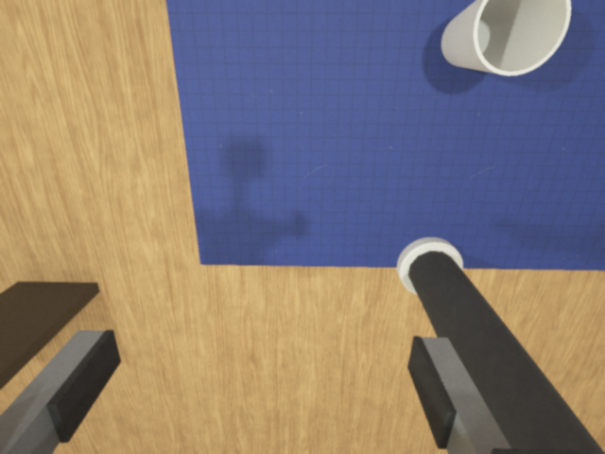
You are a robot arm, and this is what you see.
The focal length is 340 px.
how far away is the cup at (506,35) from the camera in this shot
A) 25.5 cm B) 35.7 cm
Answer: B) 35.7 cm
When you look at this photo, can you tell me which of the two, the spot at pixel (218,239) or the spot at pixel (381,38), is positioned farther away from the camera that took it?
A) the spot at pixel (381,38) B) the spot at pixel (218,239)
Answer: B) the spot at pixel (218,239)
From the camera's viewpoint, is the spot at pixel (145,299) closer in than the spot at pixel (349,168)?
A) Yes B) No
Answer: B) No
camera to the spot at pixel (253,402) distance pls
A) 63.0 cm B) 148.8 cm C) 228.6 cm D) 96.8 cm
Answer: B) 148.8 cm
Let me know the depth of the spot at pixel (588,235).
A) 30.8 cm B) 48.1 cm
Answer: B) 48.1 cm
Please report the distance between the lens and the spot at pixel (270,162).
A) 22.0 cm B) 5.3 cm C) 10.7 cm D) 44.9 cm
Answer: D) 44.9 cm
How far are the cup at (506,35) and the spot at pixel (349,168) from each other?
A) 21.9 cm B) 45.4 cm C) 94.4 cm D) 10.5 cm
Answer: A) 21.9 cm
